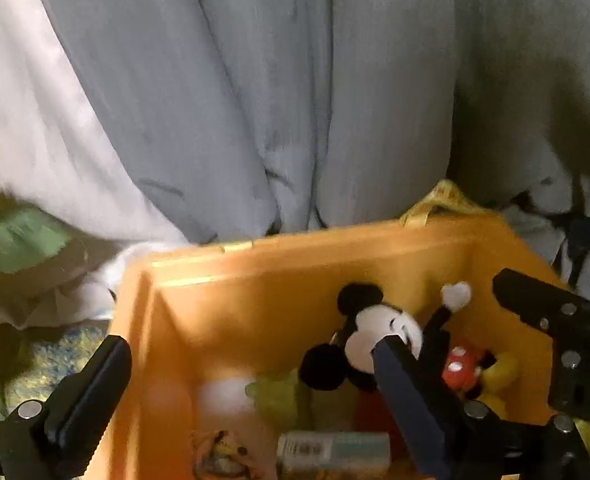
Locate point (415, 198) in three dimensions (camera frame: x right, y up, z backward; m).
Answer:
(0.113, 0.038, -0.308)

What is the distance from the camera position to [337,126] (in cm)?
26.0

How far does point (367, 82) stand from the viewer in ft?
0.757

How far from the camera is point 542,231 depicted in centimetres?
34.2

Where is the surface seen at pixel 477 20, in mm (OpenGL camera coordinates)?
(171, 195, -234)

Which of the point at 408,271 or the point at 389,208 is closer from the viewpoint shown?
the point at 408,271

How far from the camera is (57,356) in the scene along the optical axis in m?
0.274

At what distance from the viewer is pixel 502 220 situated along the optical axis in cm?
25.4

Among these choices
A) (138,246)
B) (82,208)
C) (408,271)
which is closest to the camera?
(408,271)

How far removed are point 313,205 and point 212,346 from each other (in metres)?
0.154

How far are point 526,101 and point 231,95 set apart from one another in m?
0.265

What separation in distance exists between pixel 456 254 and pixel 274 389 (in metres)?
0.181

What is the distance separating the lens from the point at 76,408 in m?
0.065

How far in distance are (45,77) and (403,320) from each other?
0.378 metres

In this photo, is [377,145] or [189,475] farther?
[377,145]

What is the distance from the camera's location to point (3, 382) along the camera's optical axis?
0.779ft

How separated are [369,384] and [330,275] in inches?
3.26

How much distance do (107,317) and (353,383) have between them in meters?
0.291

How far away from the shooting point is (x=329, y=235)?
0.245 meters

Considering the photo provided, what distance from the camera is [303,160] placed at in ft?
0.958

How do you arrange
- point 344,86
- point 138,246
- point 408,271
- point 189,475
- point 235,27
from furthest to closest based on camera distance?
1. point 138,246
2. point 408,271
3. point 344,86
4. point 235,27
5. point 189,475

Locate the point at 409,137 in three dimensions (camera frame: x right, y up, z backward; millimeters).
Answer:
(95, 82, -263)
